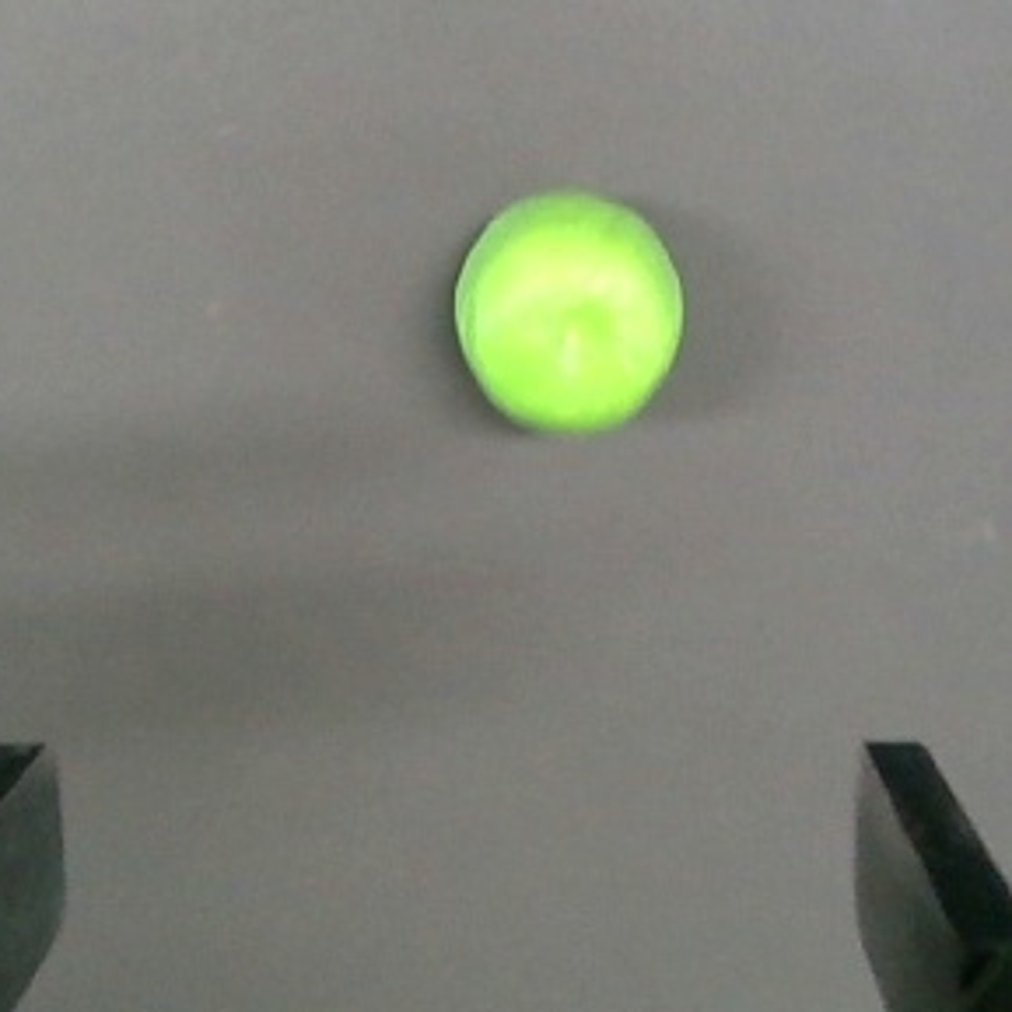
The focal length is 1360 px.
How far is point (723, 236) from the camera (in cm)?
47.9
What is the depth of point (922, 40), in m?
0.47
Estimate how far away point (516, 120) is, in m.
0.47
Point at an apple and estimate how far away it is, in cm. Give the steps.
Location: (576, 316)
Opposite edges: (569, 194), (569, 432)
Size in pixels = 432 - 194 = 238 px
Actual size ≈ 7.7 cm
Depth = focal length * actual size / size in pixels = 1360 * 7.7 / 238 = 44.0 cm
